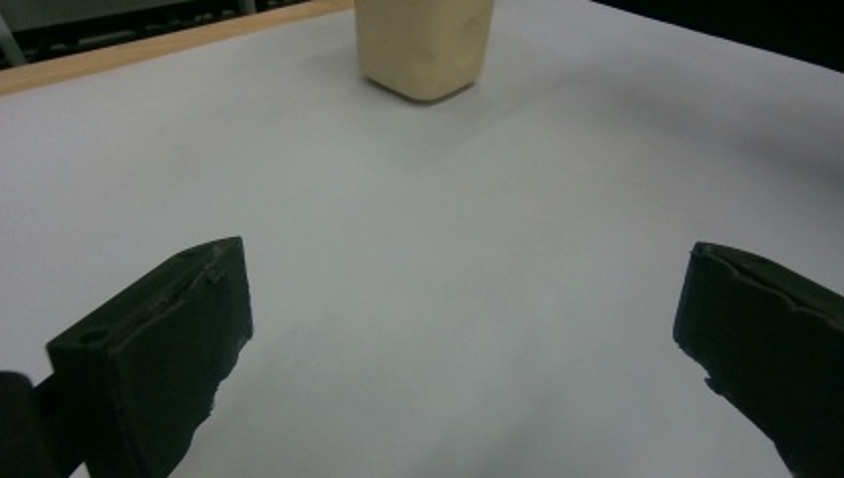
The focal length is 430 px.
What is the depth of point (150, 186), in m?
0.239
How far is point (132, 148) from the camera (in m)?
0.263
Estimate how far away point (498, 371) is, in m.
0.175
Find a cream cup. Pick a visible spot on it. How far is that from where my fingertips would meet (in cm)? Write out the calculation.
Where the fingertips would meet: at (458, 268), depth ≈ 11.4 cm
Cream cup: at (424, 46), depth ≈ 29.3 cm
Forward = object depth - fingertip depth = 29.3 - 11.4 = 17.9 cm
Right of the fingertips ≈ -0.8 cm
Down from the fingertips ≈ -13.8 cm
Total distance = √(forward² + right² + down²) = √(17.9² + (-0.8)² + (-13.8)²) = 22.6 cm
